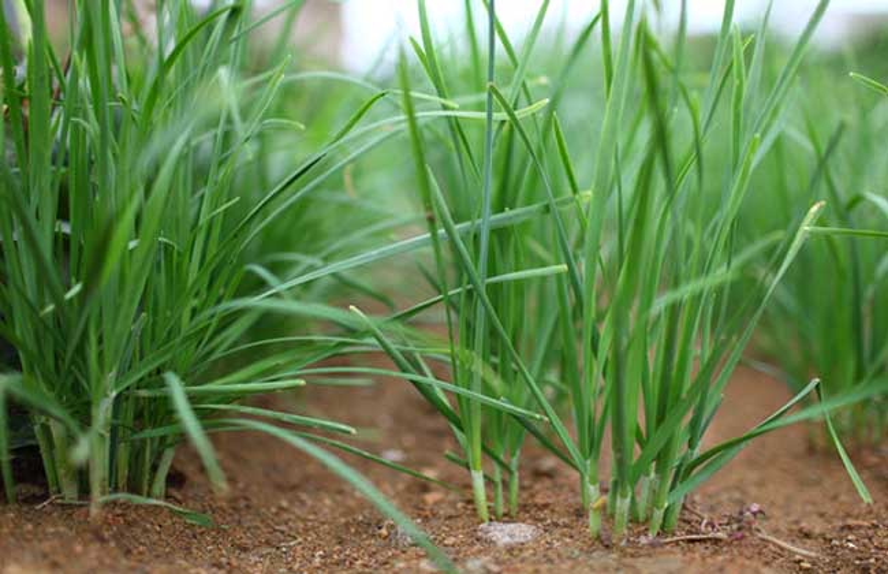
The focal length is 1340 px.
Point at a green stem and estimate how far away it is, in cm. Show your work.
Position in the image: (99, 454)
Opposite edges: (94, 515), (103, 399)
Size in the image = √((103 − 94)² + (515 − 399)²) = 116 px
Physical size ≈ 4.2 cm
Depth = focal length × physical size / size in the image = 1340 × 4.2 / 116 = 48.5 cm
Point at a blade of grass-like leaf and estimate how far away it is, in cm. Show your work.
Position in the image: (282, 417)
Opposite edges: (194, 405), (357, 431)
Size in the image = √((357 − 194)² + (431 − 405)²) = 165 px
Physical size ≈ 6.1 cm
Depth = focal length × physical size / size in the image = 1340 × 6.1 / 165 = 49.5 cm
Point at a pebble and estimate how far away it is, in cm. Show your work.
Position in the image: (507, 533)
Opposite edges: (478, 532), (538, 533)
Size in the image = √((538 − 478)² + (533 − 532)²) = 60 px
Physical size ≈ 2.4 cm
Depth = focal length × physical size / size in the image = 1340 × 2.4 / 60 = 53.6 cm
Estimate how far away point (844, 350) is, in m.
0.684
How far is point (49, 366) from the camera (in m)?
0.496
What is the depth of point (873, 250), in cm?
69.5
